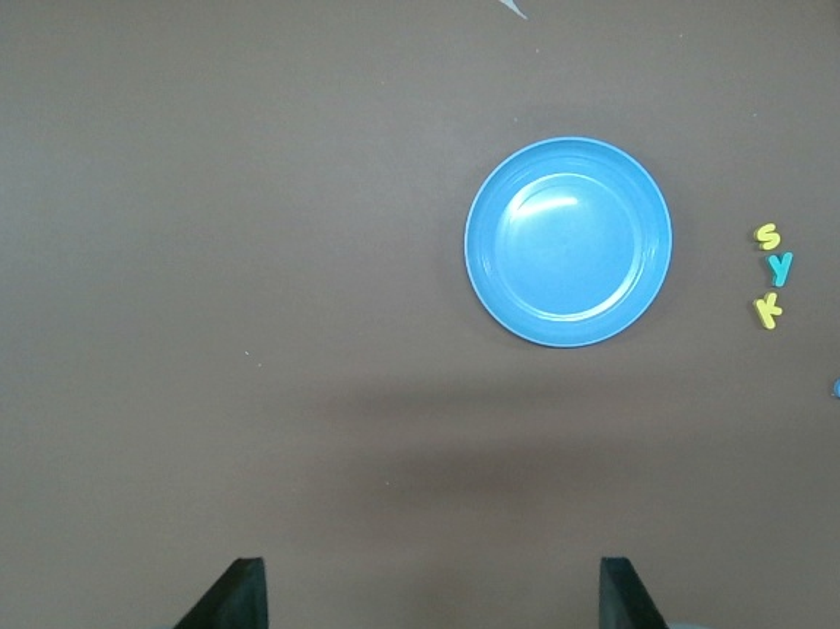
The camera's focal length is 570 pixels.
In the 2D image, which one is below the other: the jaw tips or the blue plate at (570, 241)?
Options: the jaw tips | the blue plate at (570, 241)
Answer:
the jaw tips
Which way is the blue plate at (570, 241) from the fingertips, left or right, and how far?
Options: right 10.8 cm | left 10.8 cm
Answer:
right 10.8 cm
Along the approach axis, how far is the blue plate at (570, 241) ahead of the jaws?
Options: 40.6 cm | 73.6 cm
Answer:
40.6 cm
